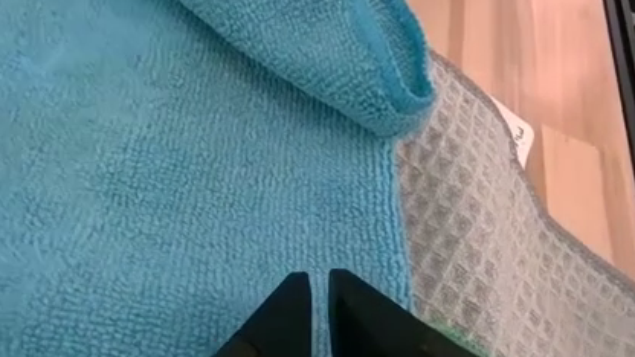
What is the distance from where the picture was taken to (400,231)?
5.55 inches

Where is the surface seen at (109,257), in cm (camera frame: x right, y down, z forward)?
(-5.2, 1.9, 11.7)

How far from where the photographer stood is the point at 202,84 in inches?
6.02

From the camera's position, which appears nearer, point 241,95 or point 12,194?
point 12,194

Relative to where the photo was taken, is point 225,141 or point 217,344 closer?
point 217,344

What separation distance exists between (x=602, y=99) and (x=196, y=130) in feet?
0.73

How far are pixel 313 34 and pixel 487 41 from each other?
0.446ft

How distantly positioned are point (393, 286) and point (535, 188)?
0.382 ft

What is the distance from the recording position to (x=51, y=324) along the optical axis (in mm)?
105

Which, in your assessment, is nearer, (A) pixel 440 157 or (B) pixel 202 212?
(B) pixel 202 212

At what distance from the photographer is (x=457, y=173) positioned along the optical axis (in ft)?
0.55

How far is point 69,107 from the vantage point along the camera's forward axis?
0.445ft

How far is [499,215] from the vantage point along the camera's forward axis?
17.0 centimetres

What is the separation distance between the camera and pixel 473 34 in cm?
25.3

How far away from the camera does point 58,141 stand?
12.9 centimetres

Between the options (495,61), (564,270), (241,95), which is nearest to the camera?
(241,95)

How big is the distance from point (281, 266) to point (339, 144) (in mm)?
45

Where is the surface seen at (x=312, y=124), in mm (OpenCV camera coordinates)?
(-2, -17, 156)

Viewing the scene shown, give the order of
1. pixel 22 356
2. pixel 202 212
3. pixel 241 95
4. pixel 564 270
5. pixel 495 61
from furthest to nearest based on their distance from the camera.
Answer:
pixel 495 61, pixel 564 270, pixel 241 95, pixel 202 212, pixel 22 356

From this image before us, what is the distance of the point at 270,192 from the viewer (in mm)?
140

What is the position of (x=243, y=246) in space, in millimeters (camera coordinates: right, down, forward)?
(-20, 18, 129)

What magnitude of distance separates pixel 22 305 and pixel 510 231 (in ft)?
0.50

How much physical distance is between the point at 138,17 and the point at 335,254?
0.325 feet
